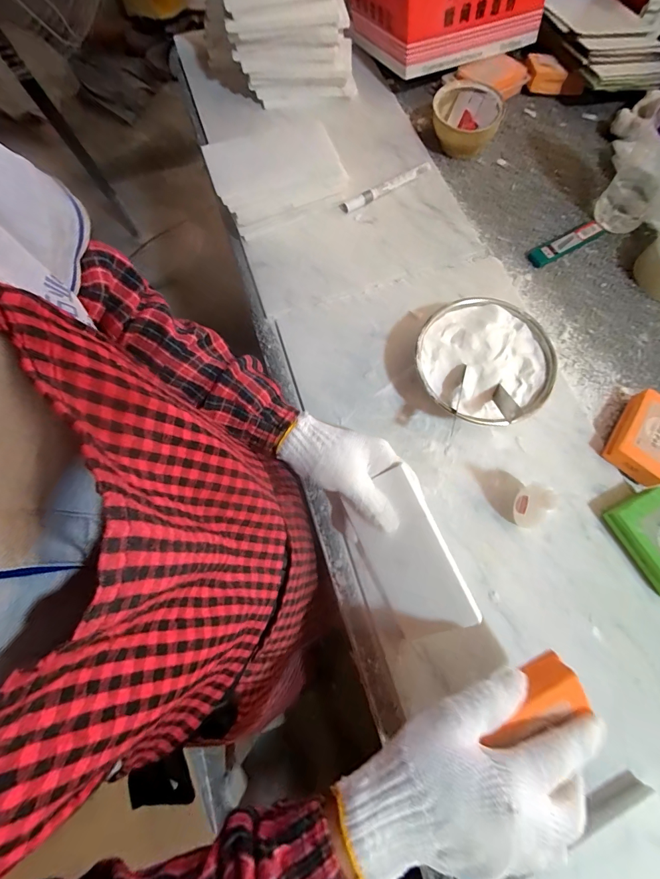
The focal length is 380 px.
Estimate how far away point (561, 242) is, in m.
0.51
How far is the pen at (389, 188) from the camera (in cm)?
52.8
